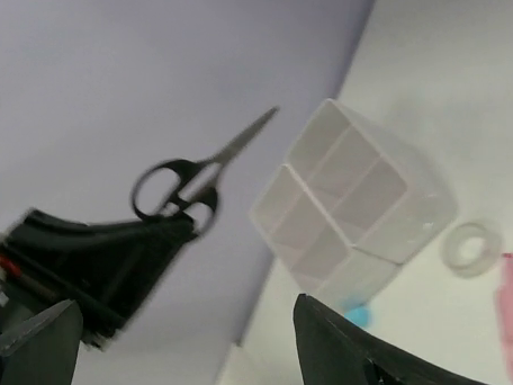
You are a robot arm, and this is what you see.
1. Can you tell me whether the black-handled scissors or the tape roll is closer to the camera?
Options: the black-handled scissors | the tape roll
the black-handled scissors
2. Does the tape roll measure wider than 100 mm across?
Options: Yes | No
No
